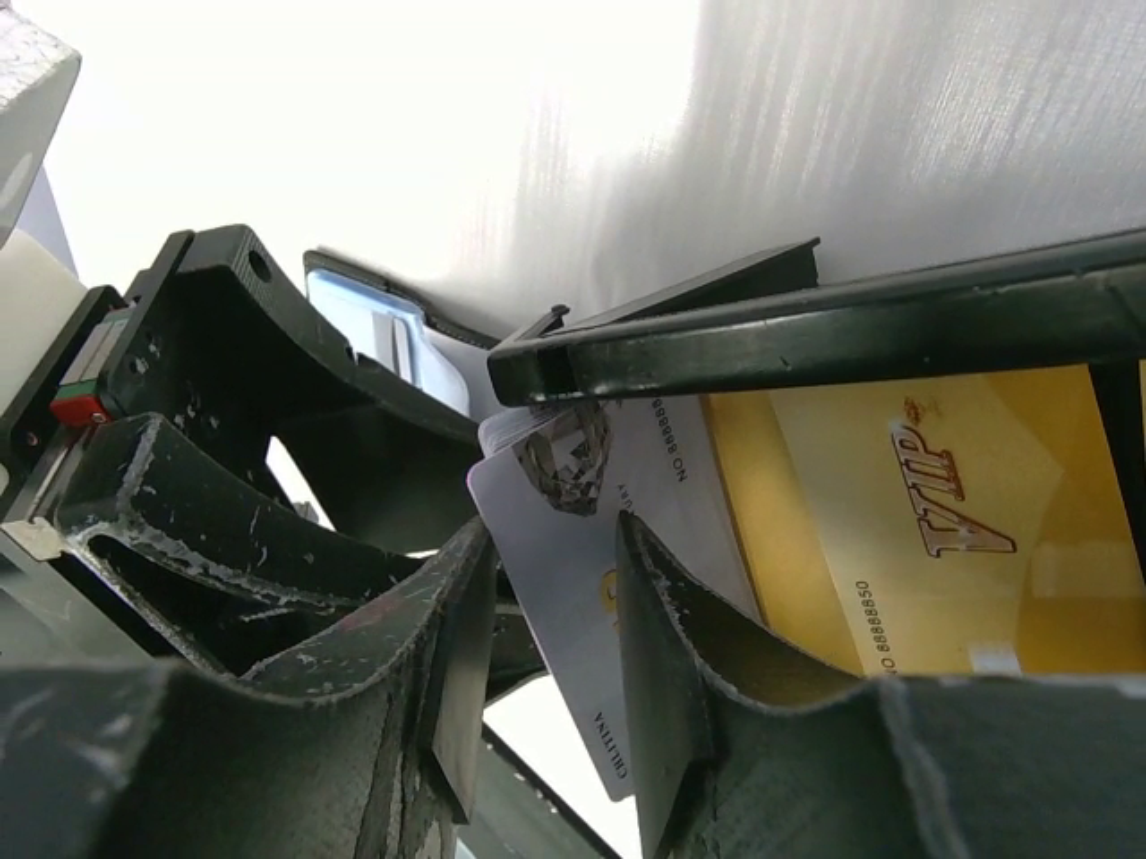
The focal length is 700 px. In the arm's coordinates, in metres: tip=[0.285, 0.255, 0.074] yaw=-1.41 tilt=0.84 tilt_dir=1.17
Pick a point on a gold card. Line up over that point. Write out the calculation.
Gold card: pixel (933, 527)
Spot straight below the gripper: (711, 438)
Offset right in the picture ≈ 0.063 m
Offset up in the picture ≈ 0.011 m, after correcting for the viewing angle (in raw pixels, the point is below the landing spot)
Picture right, in the arm's axes = (cos(yaw), sin(yaw)) = (cos(-1.41), sin(-1.41)) = (0.160, -0.987)
Picture up, in the arm's axes = (-sin(yaw), cos(yaw)) = (0.987, 0.160)
Move = offset right × picture right + offset up × picture up = 0.063 × (0.160, -0.987) + 0.011 × (0.987, 0.160) = (0.021, -0.060) m
Goal = tip + move = (0.285, 0.255) + (0.021, -0.060) = (0.306, 0.195) m
Distance to move = √(0.021² + (-0.060)²) = 0.064 m
Lined up to begin with (within 0.02 m)? 0.064 ≥ 0.02, so no
